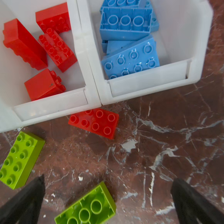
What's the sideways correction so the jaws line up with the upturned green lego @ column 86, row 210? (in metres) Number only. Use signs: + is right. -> -0.021
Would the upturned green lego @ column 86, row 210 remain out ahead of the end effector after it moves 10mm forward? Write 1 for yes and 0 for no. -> 1
